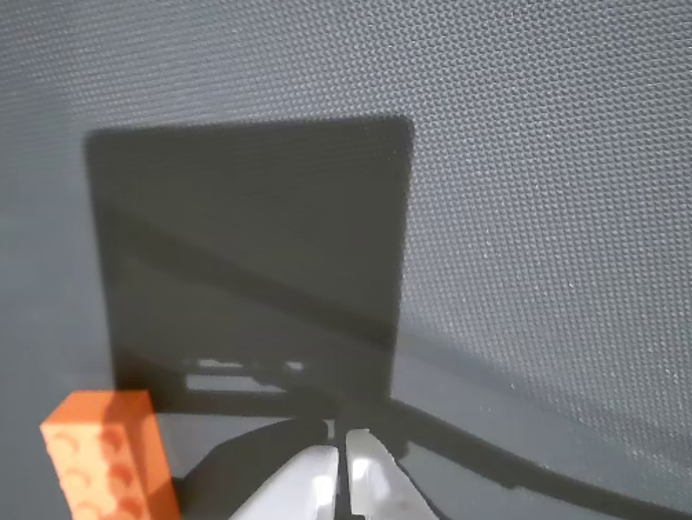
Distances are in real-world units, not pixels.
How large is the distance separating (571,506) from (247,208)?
0.272 ft

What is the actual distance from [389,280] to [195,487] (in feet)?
0.22

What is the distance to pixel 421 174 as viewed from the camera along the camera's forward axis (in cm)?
8.0

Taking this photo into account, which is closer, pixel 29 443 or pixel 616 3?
pixel 616 3

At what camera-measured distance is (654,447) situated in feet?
0.29

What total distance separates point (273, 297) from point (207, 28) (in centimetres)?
4.7

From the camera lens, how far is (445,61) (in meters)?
0.07

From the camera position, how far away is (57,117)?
0.272 ft

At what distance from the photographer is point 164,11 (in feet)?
0.25

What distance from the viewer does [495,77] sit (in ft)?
0.25

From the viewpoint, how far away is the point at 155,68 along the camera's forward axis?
79 mm

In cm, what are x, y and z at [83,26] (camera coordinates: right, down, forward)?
(-4.5, -4.0, 7.8)

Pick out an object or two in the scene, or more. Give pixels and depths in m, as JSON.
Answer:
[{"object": "lego block", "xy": [110, 472], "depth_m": 0.089}]

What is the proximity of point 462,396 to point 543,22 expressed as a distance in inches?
2.42

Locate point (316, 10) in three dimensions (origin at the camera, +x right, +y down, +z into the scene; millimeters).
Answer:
(-5, -38, 75)

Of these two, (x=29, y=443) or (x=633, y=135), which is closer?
(x=633, y=135)

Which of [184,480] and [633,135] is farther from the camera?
[184,480]

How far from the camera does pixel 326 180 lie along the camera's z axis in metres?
0.08
